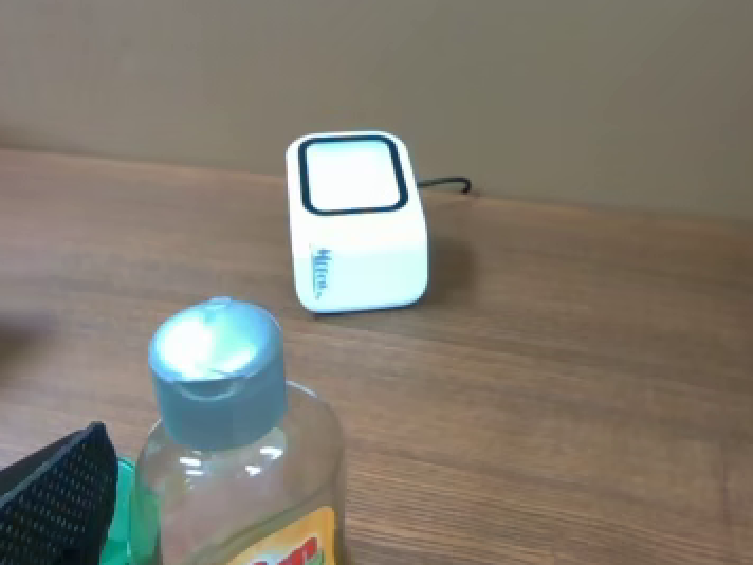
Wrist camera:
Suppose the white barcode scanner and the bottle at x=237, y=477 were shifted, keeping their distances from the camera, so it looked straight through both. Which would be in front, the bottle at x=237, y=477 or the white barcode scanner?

The bottle.

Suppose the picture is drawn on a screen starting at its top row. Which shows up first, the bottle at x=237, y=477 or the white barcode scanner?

The white barcode scanner.

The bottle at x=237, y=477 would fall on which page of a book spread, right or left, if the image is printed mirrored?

Right.

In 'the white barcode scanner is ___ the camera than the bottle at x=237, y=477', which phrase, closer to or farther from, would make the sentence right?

Farther from.

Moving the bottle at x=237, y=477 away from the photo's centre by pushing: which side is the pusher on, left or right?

Right.

